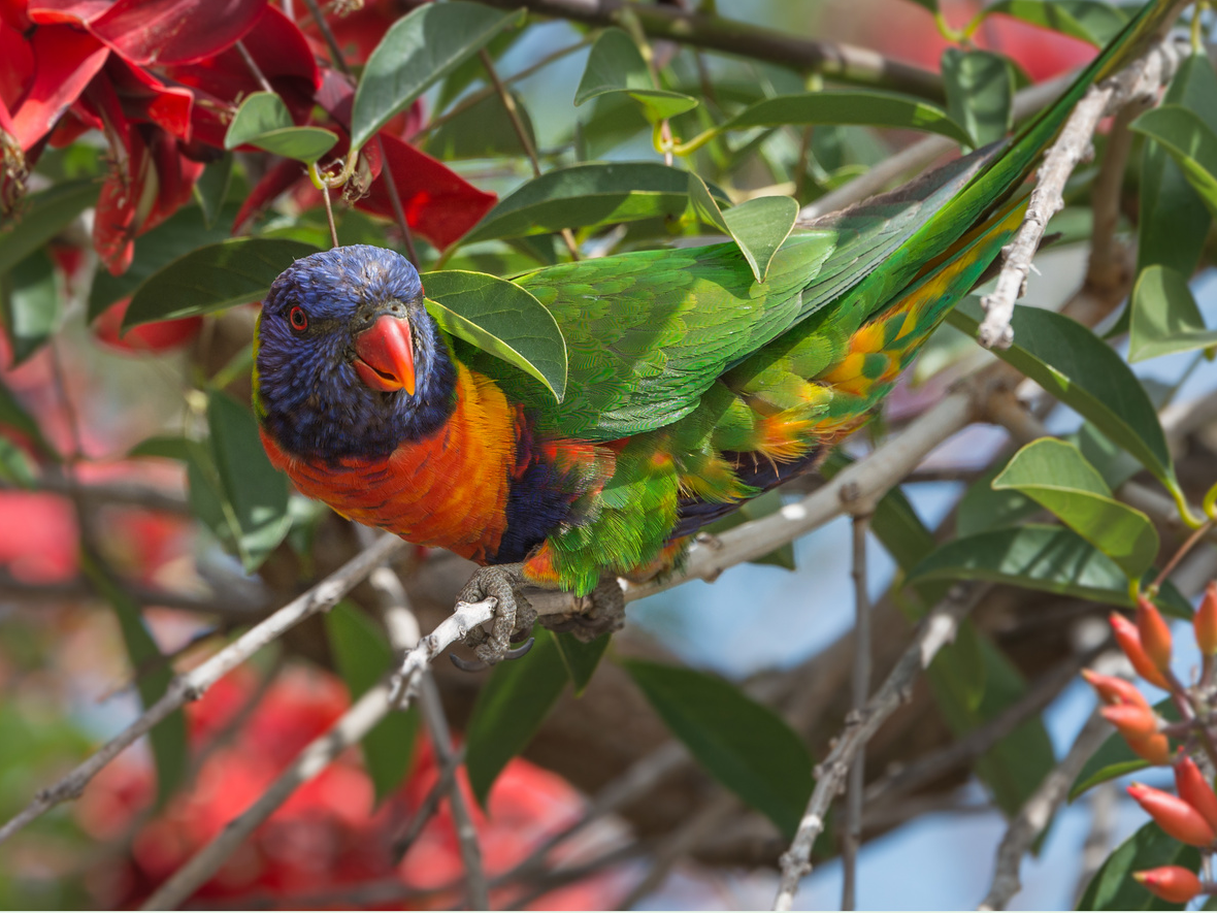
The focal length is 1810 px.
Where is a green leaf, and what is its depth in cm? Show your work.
Position in the image: (1041, 564)
Endpoints: (933, 551), (1184, 598)
Size in pixels = sqrt((1184 - 933)**2 + (598 - 551)**2) = 255 px
True size ~ 6.0 cm
Depth = focal length * true size / size in pixels = 1810 * 6.0 / 255 = 42.6 cm
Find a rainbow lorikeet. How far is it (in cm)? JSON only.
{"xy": [635, 371], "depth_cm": 40.5}
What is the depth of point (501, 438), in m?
0.41
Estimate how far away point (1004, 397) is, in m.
0.46
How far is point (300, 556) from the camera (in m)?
0.56
